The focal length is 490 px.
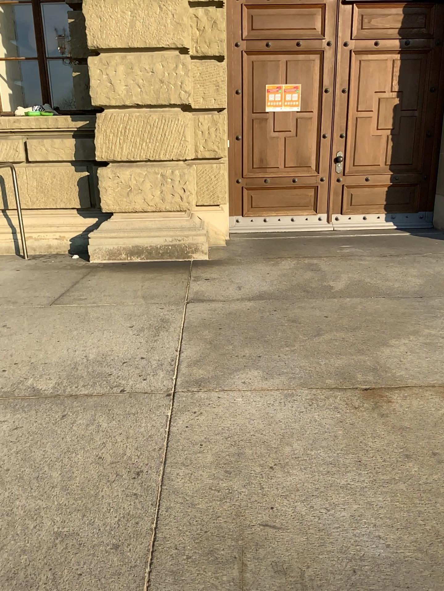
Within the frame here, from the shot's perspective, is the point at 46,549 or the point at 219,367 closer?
the point at 46,549

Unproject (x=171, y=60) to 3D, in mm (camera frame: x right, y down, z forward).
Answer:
(-476, -2188, 4688)

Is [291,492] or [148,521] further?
[291,492]

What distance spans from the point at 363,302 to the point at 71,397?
223cm

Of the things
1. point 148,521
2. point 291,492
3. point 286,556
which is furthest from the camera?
point 291,492

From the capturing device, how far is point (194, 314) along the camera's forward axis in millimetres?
3467

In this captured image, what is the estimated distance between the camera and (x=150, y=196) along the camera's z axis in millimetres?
4965

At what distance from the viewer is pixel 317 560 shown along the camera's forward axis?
143 cm

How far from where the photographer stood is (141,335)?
3.12 m

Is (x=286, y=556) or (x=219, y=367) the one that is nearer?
(x=286, y=556)

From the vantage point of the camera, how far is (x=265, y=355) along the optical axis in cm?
279

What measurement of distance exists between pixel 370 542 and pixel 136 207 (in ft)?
13.3

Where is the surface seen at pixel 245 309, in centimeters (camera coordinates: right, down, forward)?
(17, 15, 355)

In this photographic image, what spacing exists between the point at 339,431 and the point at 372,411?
244mm

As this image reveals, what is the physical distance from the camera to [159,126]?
481 centimetres

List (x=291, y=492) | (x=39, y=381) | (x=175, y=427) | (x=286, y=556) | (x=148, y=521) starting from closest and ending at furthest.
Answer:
1. (x=286, y=556)
2. (x=148, y=521)
3. (x=291, y=492)
4. (x=175, y=427)
5. (x=39, y=381)

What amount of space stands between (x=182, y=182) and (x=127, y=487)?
3677mm

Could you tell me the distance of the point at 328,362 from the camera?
8.85 ft

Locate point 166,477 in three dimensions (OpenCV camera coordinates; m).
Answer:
(-0.20, 0.69, 1.80)

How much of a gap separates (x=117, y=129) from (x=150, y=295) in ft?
6.32

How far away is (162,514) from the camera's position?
1616mm

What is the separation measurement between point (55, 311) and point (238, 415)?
1919 millimetres

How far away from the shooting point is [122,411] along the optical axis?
2.25 m
